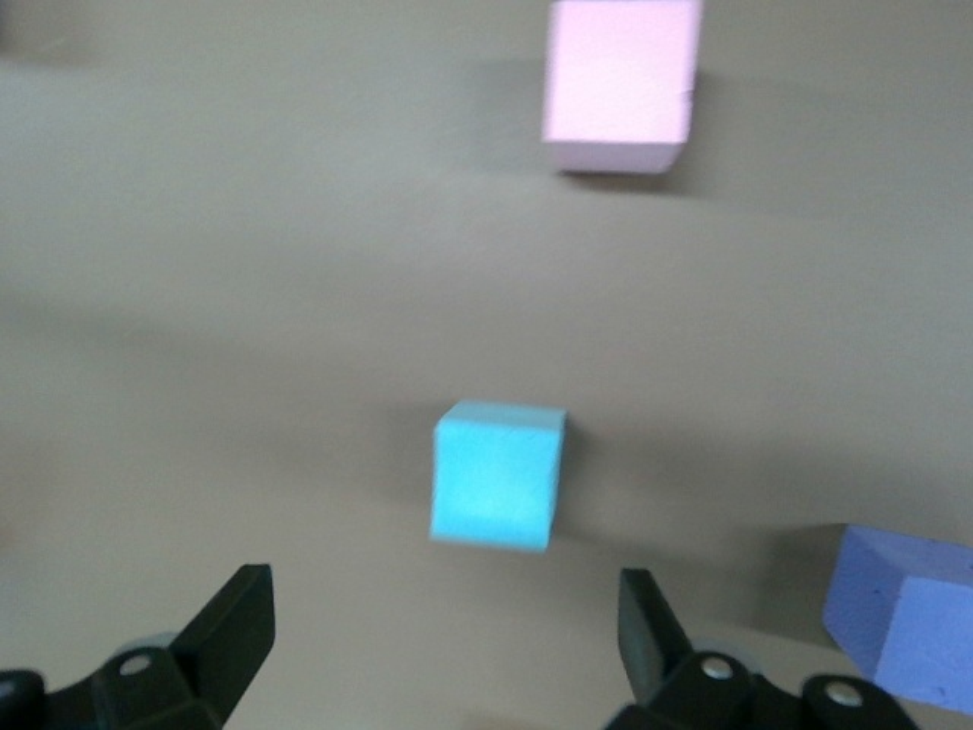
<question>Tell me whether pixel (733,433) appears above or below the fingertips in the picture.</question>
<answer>above</answer>
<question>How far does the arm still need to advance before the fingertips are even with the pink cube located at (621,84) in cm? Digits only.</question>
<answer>11.2</answer>
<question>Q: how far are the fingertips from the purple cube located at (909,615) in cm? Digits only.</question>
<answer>22.9</answer>
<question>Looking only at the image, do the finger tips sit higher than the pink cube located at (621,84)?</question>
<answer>no</answer>
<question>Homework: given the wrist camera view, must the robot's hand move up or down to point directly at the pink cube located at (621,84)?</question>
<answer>up</answer>
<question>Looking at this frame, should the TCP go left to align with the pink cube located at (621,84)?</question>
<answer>no</answer>
